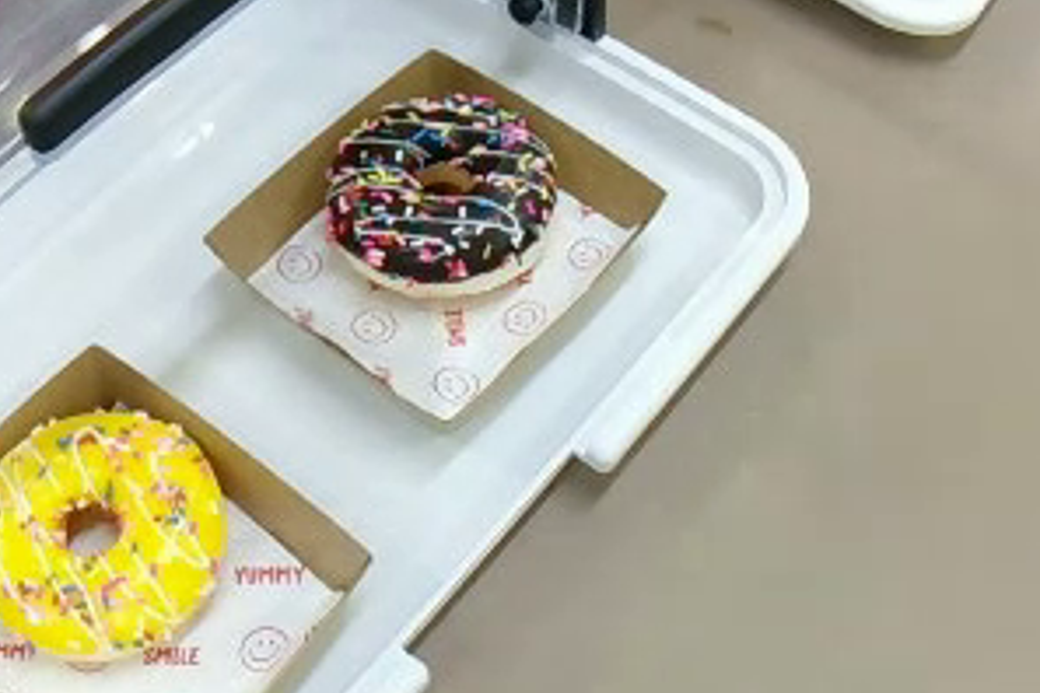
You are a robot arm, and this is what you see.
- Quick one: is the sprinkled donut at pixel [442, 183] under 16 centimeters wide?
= yes
